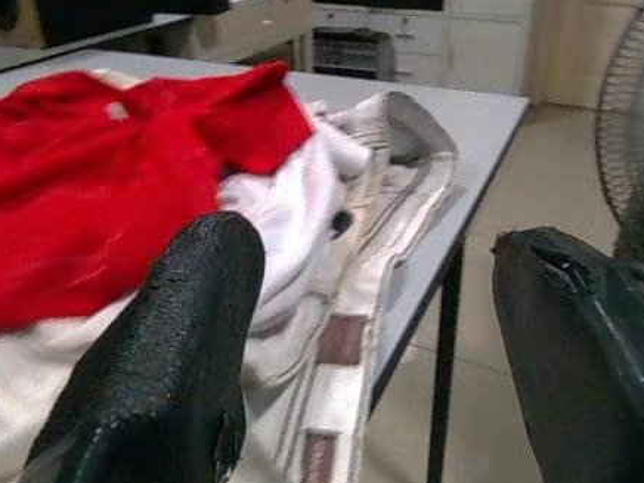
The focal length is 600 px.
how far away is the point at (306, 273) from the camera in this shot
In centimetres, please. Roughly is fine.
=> 31 centimetres from the camera.
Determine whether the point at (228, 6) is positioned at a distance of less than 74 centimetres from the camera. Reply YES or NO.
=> NO
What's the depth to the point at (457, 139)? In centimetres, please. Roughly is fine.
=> The camera is 58 centimetres from the point at (457, 139).
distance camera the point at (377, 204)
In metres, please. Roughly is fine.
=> Its depth is about 0.44 metres.
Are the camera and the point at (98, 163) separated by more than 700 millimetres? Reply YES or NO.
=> NO
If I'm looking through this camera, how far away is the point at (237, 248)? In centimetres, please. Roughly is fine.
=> Close to 9 centimetres.
